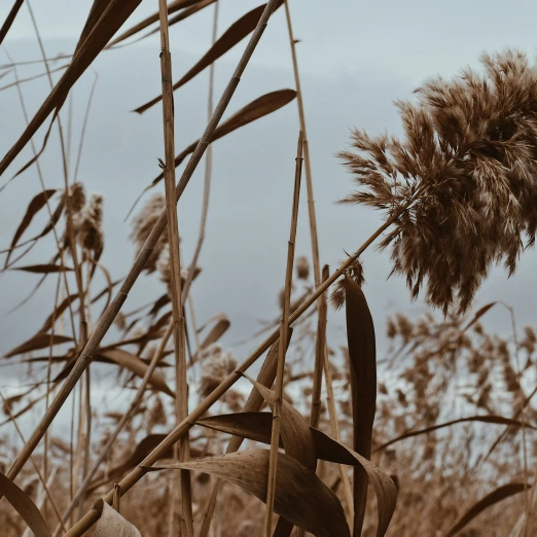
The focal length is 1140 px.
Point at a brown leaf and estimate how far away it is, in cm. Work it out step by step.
Pixel: (360, 387)
Edge pixels: (348, 276), (360, 533)
Span in pixels = √((360 - 348)² + (533 - 276)²) = 257 px
Actual span ≈ 22.2 cm
Distance = focal length × actual span / span in pixels = 1140 × 22.2 / 257 = 98.5 cm
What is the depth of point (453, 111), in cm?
99.3
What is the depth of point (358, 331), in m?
0.979
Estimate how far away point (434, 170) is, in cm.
98.6
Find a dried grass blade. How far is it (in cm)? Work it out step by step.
Pixel: (323, 453)
Edge pixels: (198, 420), (397, 496)
Span in pixels = √((397 - 198)² + (496 - 420)²) = 213 px
Actual span ≈ 18.0 cm
Distance = focal length × actual span / span in pixels = 1140 × 18.0 / 213 = 96.3 cm
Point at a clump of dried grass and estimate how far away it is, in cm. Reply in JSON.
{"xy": [479, 166], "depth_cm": 96.8}
